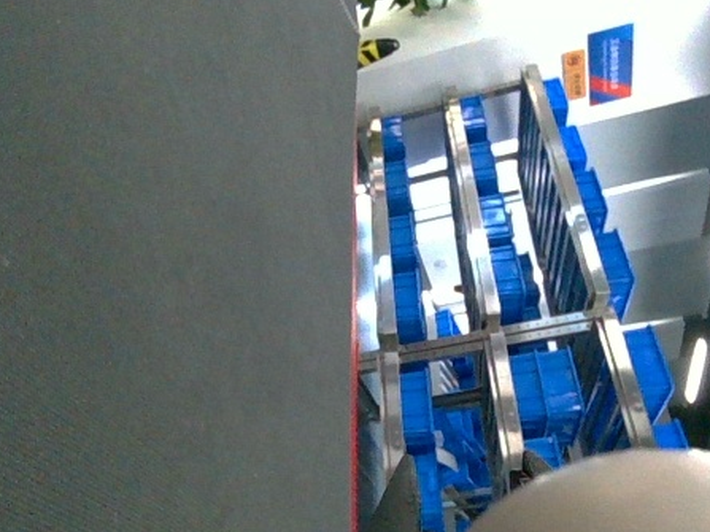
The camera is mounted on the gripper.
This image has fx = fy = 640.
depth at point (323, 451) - 61.9 cm.
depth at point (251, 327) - 51.2 cm.
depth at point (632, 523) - 7.6 cm.
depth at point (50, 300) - 29.3 cm.
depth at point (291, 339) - 60.1 cm.
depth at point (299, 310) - 64.2 cm.
